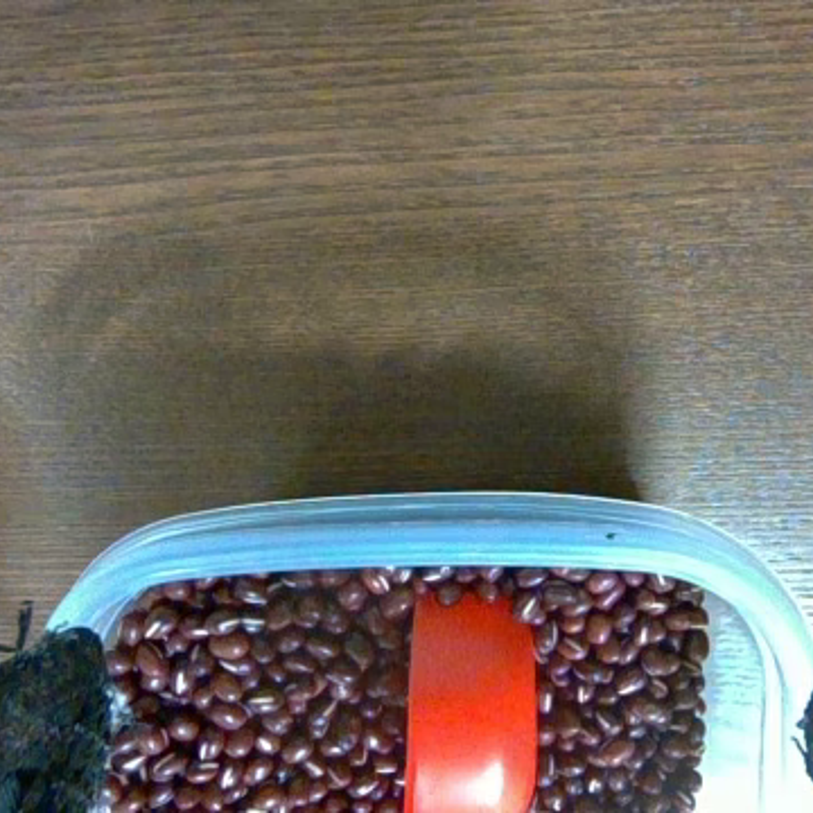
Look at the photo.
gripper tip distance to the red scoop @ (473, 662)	3 inches.
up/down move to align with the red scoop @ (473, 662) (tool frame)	2 inches down.
